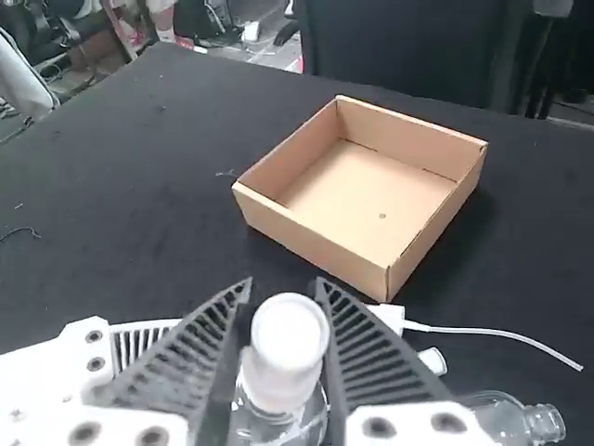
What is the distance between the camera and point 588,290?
11.39 inches

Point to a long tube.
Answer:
(408, 325)

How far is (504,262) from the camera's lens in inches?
12.28

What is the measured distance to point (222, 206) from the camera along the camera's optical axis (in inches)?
15.41

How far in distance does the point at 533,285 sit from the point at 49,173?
0.482 m

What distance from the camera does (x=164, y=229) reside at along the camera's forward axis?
15.25 inches

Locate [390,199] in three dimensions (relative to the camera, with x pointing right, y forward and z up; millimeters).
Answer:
(84, 358, 16)

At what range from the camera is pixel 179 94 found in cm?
51.8

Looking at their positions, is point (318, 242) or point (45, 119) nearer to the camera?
point (318, 242)

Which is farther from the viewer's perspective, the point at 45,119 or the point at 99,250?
the point at 45,119

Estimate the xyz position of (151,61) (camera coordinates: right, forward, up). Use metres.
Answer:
(-0.190, 0.578, 0.214)

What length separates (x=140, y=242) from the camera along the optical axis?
1.257ft

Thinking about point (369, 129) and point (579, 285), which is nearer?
point (579, 285)

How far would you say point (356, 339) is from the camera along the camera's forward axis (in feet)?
0.332

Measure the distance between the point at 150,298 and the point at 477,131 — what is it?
329 mm

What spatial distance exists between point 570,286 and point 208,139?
35.2cm

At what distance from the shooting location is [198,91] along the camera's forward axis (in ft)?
1.689

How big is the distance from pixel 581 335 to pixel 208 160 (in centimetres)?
34.5
